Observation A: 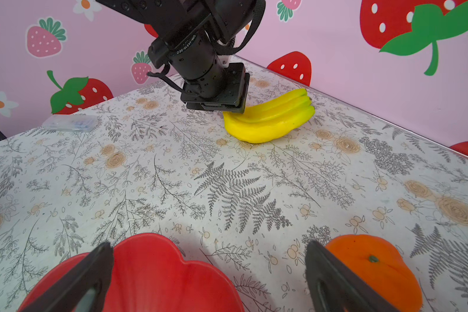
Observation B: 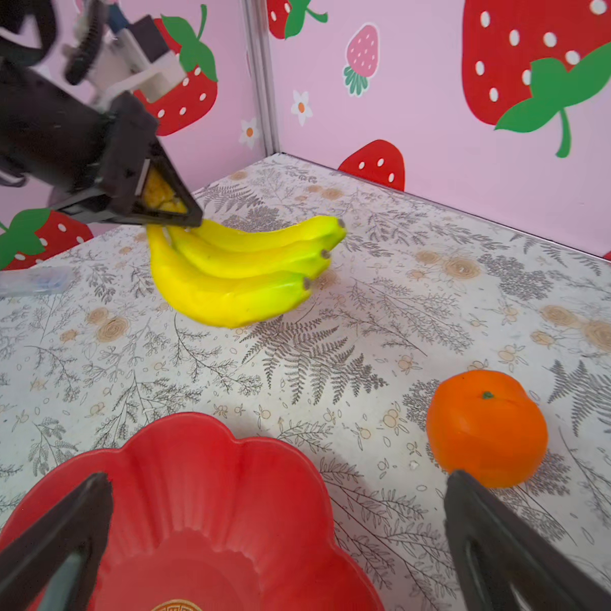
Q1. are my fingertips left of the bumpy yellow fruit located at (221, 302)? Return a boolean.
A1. false

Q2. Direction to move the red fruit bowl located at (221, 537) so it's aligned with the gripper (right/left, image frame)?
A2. right

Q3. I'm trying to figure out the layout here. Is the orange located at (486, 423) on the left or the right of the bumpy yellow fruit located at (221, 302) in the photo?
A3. right

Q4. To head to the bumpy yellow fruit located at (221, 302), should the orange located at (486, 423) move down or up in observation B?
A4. up

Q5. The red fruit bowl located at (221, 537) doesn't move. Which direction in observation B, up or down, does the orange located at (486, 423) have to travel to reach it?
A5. down

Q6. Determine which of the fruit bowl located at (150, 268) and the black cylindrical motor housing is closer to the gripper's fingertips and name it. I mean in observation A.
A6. fruit bowl

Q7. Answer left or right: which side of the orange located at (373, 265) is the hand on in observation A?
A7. left

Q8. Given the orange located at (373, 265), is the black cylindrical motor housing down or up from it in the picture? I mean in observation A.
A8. up

